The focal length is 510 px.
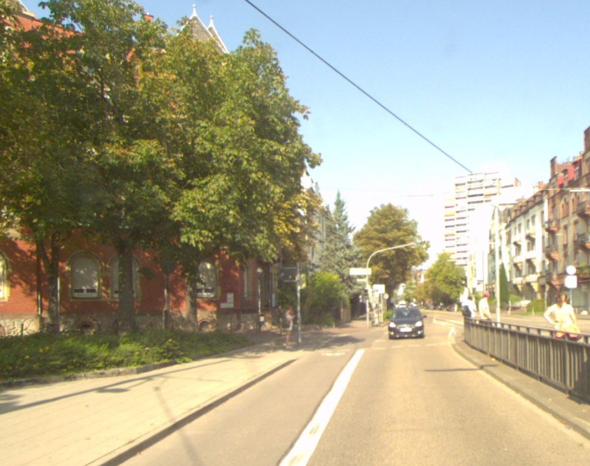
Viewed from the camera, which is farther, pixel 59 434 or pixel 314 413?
pixel 314 413

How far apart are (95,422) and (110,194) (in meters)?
9.50

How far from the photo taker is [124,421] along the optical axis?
753 centimetres

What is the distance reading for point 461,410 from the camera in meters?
7.48

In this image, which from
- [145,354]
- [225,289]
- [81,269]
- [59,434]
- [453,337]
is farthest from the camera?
[225,289]

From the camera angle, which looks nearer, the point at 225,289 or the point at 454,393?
the point at 454,393

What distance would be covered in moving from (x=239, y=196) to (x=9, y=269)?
15805 mm

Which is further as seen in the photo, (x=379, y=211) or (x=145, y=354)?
(x=379, y=211)

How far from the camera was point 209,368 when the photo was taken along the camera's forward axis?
13.6m

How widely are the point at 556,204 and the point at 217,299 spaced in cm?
4997

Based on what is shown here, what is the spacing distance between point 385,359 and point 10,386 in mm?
10250

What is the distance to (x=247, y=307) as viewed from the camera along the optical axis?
34225 millimetres

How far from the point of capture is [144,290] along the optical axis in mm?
31383

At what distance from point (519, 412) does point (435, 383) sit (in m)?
3.28

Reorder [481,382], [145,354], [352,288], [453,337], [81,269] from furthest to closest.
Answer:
1. [352,288]
2. [81,269]
3. [453,337]
4. [145,354]
5. [481,382]

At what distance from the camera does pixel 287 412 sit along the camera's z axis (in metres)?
8.09

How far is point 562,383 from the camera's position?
6977 millimetres

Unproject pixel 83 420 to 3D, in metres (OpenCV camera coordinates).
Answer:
(-3.04, 2.77, 7.67)

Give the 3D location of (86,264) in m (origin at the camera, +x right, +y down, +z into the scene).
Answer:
(-11.28, 1.97, 30.44)

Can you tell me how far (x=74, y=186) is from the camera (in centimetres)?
1396

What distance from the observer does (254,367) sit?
13.7 m

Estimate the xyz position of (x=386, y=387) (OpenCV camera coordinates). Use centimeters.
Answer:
(190, 316, 993)

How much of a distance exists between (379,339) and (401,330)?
150 cm
